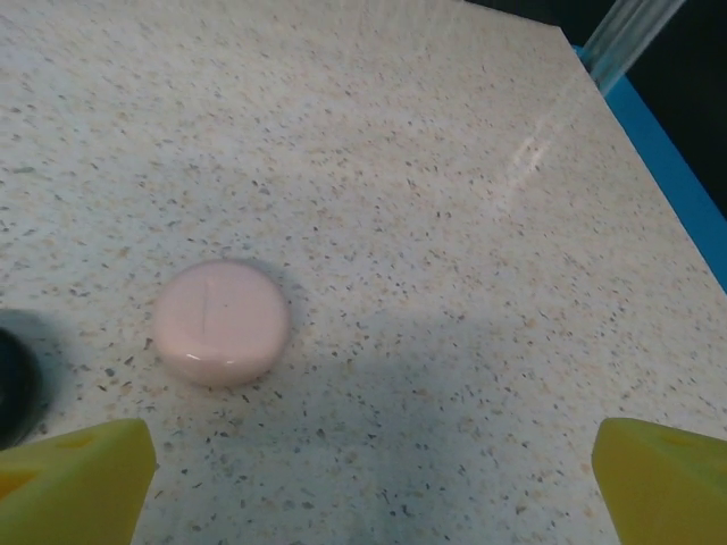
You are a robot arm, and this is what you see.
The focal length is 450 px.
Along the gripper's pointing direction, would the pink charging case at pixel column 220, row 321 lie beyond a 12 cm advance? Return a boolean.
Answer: False
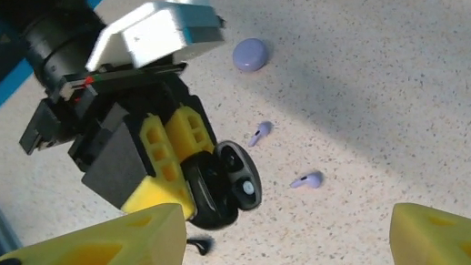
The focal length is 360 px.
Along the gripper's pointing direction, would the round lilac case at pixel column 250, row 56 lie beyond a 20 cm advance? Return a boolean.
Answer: True
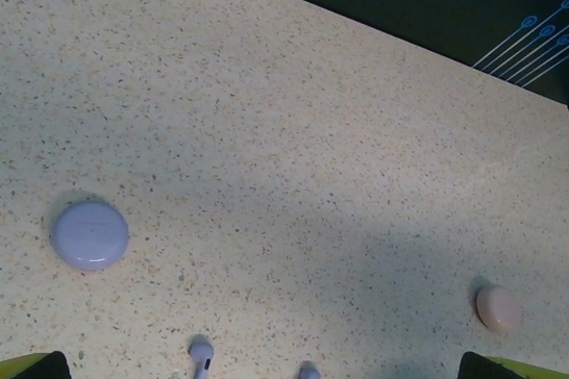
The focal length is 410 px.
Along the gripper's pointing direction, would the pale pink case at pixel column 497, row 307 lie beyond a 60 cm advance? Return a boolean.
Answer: False
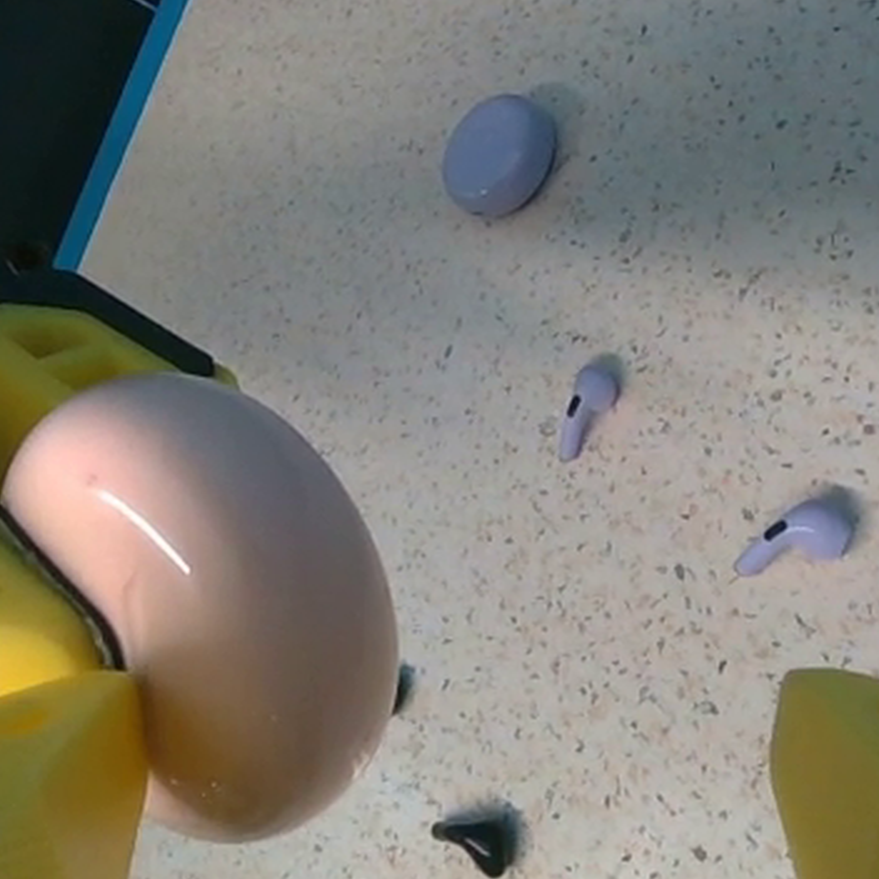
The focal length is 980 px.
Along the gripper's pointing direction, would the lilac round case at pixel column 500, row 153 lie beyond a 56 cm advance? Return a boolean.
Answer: False
